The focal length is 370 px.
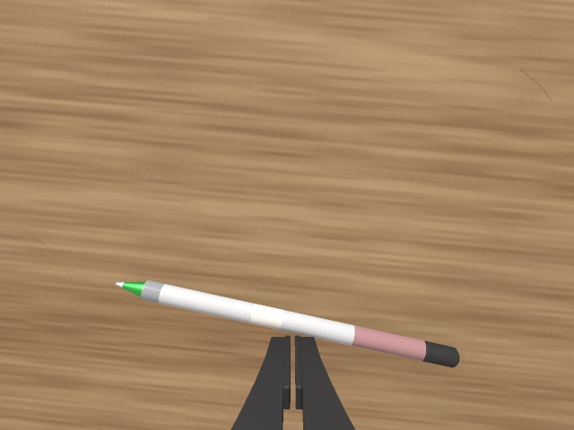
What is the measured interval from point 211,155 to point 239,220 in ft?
0.080

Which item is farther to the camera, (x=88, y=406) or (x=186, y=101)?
(x=88, y=406)

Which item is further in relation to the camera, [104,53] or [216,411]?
[216,411]

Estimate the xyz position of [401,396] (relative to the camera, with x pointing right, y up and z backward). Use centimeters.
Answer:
(4.3, -6.8, -13.8)

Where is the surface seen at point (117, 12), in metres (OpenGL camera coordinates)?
(-0.055, 0.065, -0.119)

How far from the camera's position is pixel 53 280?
0.135 m

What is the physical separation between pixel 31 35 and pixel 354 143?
112 millimetres

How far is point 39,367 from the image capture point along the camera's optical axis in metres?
0.141

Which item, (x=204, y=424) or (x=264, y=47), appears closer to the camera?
(x=264, y=47)

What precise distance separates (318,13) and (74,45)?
0.081 m

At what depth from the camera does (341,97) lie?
0.121m

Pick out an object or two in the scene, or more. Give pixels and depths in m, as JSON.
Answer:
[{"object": "pen", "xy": [294, 322], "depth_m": 0.127}]

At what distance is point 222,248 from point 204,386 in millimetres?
55

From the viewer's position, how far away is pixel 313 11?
117mm

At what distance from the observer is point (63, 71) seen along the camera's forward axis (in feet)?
0.402

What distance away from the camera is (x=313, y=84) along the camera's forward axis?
4.74 inches

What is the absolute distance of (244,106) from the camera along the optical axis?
4.81 inches

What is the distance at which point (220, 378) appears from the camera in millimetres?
139
